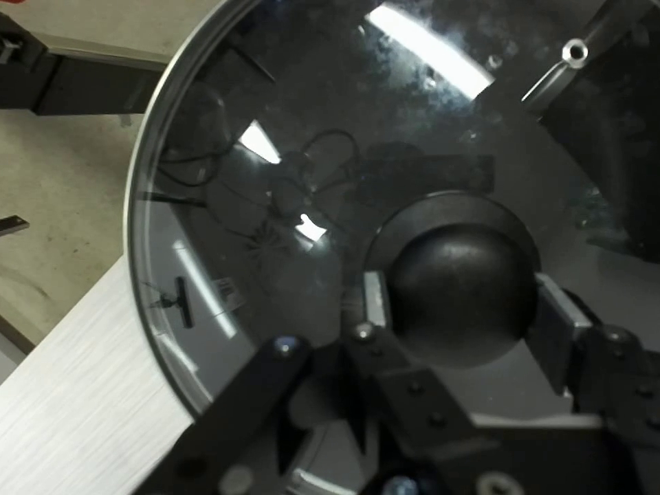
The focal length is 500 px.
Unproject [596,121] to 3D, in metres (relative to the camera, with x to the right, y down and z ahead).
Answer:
(0.100, -0.047, 0.183)

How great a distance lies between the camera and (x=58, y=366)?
0.362 meters

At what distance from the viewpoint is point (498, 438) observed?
0.293ft

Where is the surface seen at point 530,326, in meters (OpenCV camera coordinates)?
(0.063, 0.025, 0.156)

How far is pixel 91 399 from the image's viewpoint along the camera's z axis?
0.364 metres

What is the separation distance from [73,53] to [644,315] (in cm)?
43.3

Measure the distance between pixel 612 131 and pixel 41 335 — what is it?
57.77 inches

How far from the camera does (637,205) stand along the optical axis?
0.610 feet

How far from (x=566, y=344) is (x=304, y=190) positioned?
4.55 inches

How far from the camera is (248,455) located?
0.286 feet

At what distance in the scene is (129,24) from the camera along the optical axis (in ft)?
3.499

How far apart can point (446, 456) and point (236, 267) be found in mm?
153

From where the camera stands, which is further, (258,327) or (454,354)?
(258,327)

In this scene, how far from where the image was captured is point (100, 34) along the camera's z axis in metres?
1.077

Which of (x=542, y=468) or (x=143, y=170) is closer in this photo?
(x=542, y=468)

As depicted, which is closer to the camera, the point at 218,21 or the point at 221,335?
the point at 218,21

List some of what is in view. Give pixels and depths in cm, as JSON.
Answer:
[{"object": "lid", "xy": [306, 179], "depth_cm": 20.5}]

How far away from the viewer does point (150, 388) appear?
0.359 meters
